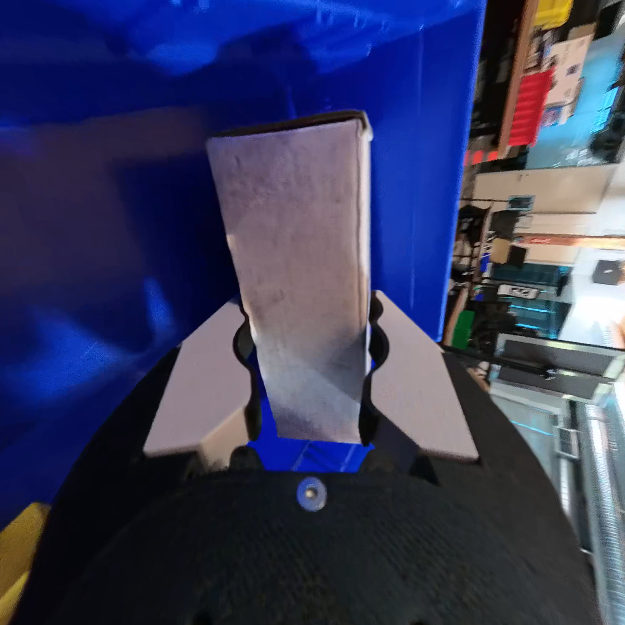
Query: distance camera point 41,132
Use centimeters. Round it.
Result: Roughly 8 cm
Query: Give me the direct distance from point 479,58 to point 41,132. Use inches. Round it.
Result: Roughly 100 in
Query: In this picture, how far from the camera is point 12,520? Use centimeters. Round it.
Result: Roughly 10 cm
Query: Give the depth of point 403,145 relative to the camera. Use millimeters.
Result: Roughly 159 mm
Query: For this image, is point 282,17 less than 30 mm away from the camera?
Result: No
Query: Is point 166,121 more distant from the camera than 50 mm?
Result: Yes
